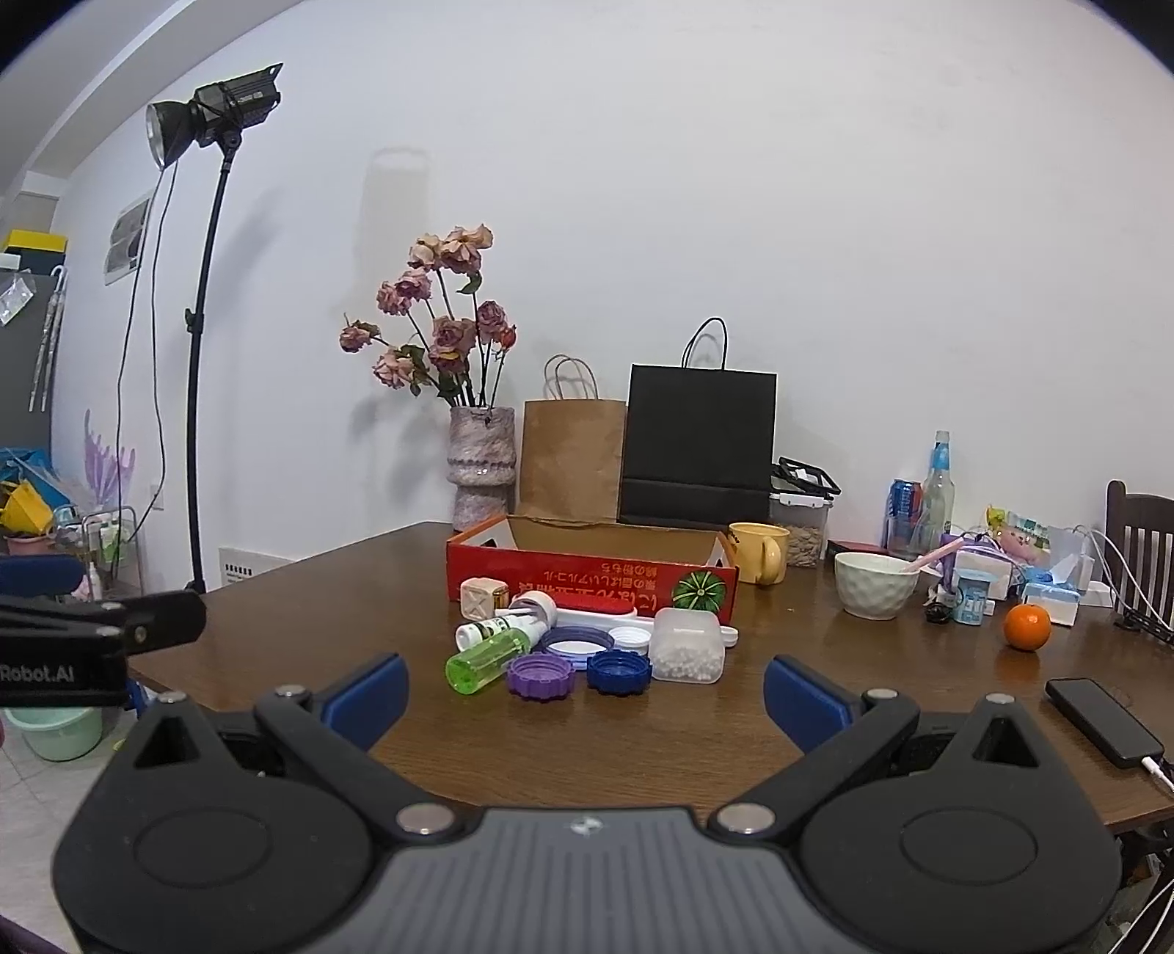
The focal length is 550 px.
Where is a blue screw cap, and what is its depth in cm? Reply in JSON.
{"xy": [613, 674], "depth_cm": 41.7}
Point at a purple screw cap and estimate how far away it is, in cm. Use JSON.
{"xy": [536, 677], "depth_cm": 40.5}
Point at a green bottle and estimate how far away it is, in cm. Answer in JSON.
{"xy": [475, 667], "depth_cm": 40.7}
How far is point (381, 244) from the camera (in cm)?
108.5
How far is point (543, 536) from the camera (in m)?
0.821
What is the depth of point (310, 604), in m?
0.570
